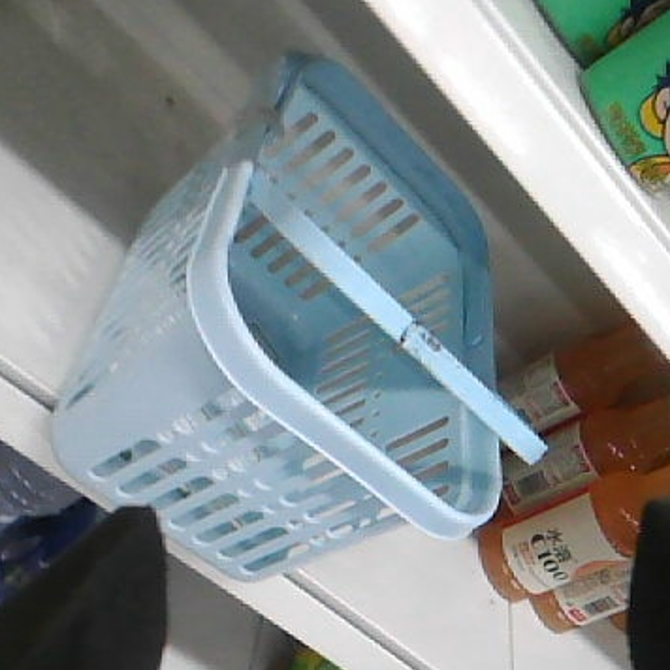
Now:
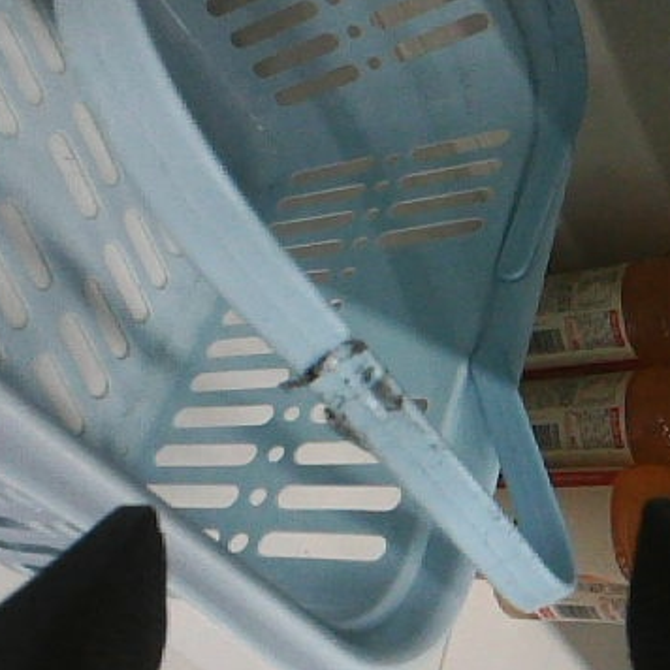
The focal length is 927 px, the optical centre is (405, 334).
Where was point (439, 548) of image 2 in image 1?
[479, 484]
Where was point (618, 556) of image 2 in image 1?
[608, 540]
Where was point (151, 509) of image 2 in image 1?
on the gripper
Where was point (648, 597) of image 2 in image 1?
on the gripper
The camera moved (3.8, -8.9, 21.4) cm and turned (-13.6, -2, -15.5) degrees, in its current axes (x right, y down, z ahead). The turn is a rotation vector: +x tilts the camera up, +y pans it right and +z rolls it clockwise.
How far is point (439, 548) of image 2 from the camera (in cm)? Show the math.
Same point in image 1: (479, 484)
Lens distortion: small
Without the rotation = (479, 484) rotated by (13.6, 2, 15.5) degrees = (497, 284)
Parallax in y = 284 - 548 = -264 px
Pixels from centre = 284 - 334 = -50 px
Depth = (focal length · move down - pixels from centre · move ahead) / parallax = (927 · (-8.9) - (-50) · 21.4) / (-264) = (-8250.3 - (-1070)) / (-264) = -7180.3 / (-264) = 27.2 cm
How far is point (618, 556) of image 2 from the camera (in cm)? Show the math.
Same point in image 1: (608, 540)
Lens distortion: small
Without the rotation = (608, 540) rotated by (13.6, 2, 15.5) degrees = (603, 370)
Parallax in y = 370 - 556 = -186 px
Pixels from centre = 370 - 334 = 36 px
Depth = (focal length · move down - pixels from centre · move ahead) / parallax = (927 · (-8.9) - 36 · 21.4) / (-186) = (-8250.3 - 770.4) / (-186) = -9020.7 / (-186) = 48.5 cm
